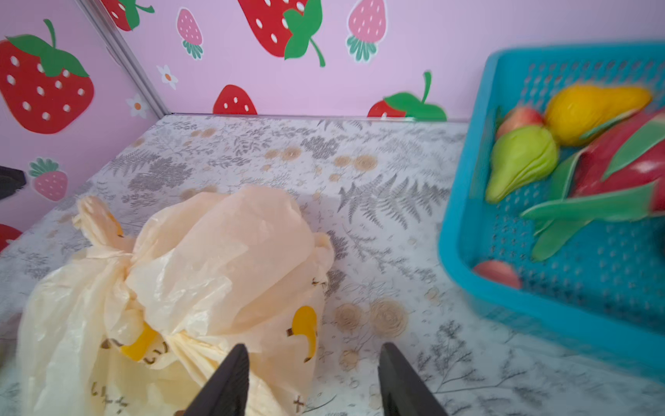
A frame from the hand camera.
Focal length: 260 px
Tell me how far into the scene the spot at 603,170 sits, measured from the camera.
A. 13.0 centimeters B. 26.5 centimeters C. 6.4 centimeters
B
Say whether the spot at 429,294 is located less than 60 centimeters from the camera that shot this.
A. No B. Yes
B
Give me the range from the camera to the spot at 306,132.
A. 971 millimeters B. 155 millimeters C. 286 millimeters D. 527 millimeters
D
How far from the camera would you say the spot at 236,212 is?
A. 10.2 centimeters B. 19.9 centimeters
B
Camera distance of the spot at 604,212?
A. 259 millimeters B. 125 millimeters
A
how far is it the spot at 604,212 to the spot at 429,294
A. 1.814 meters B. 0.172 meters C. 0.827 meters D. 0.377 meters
B
